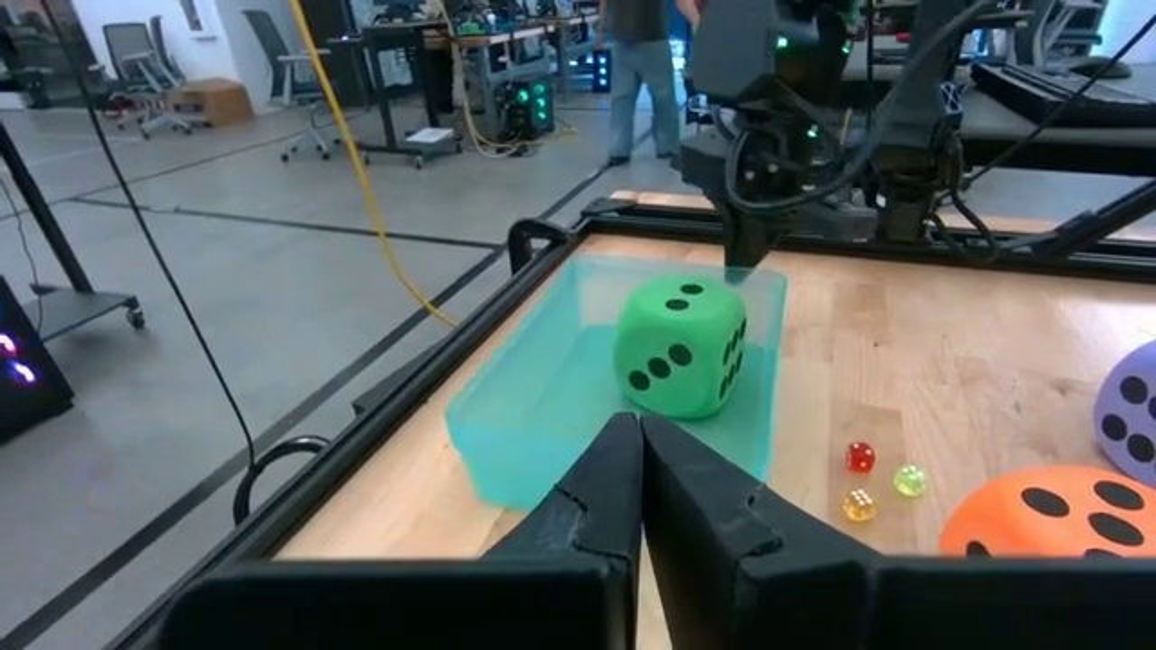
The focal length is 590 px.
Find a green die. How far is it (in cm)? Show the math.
Location: (683, 313)
Edge pixels: (617, 339), (741, 354)
Apparent size = √((741 - 617)² + (354 - 339)²) = 125 px
Physical size ≈ 9.0 cm
Depth = focal length · physical size / apparent size = 590 · 9.0 / 125 = 42.5 cm
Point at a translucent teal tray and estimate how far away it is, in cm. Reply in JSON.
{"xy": [528, 414], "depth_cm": 43.3}
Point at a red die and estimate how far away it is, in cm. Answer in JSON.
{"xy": [860, 454], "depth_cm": 37.1}
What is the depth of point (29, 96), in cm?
221.9
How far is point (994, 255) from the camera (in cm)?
59.3
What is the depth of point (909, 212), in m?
0.624
